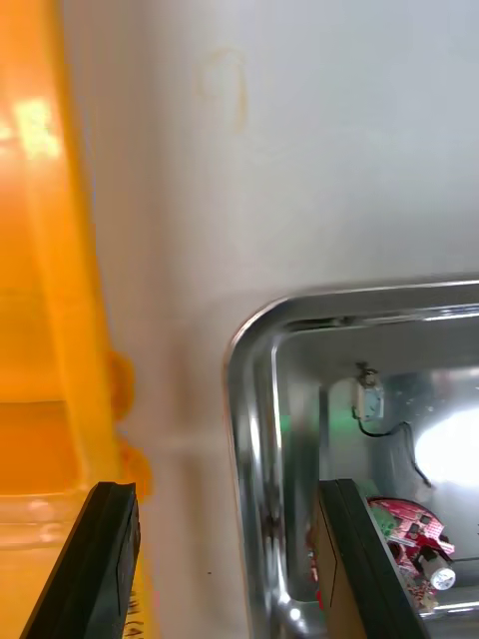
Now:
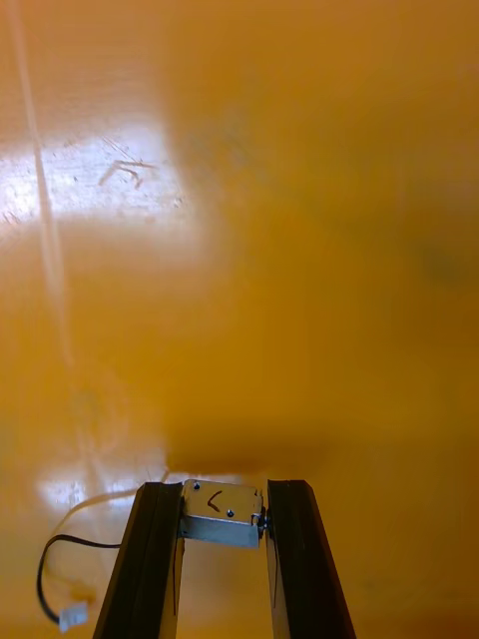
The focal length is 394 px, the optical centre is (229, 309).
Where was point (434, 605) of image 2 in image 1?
[0, 304]
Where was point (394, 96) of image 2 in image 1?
out of view
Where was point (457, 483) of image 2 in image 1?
out of view
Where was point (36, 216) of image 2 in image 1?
out of view
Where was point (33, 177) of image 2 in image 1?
out of view
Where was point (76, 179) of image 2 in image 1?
out of view
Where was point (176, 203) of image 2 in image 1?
out of view
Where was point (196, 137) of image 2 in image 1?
out of view
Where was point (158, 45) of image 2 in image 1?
out of view
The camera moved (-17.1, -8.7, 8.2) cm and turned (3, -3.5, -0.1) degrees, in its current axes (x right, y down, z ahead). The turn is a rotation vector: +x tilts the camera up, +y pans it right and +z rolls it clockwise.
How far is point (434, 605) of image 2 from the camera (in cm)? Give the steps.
Match in image 1: (0, 304)
Lens distortion: small
Corrected for the turn = (0, 304) rotated by (-3, 3.5, 0.1) degrees = (31, 324)
Shift in x = 31 - 434 = -403 px
Pixels from centre = 31 - 229 = -198 px
Depth = (focal length × move right - pixels from centre × move ahead) / shift = (394 × (-17.1) - (-198) × 8.2) / (-403) = (-6737.4 - (-1623.6)) / (-403) = -5113.8 / (-403) = 12.7 cm
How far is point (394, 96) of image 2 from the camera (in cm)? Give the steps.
Match in image 1: out of view, so can't triangulate
Depth ≈ 8.9 cm
